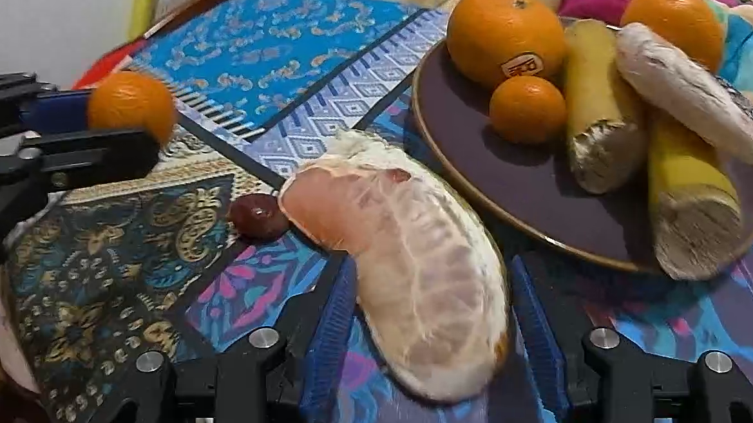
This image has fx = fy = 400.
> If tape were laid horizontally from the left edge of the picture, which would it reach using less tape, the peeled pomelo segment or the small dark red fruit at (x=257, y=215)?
The small dark red fruit
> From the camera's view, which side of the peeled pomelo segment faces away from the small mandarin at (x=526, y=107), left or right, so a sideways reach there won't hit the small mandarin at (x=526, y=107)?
Left
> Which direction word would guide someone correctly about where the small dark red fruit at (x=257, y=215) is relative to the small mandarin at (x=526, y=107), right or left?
Left
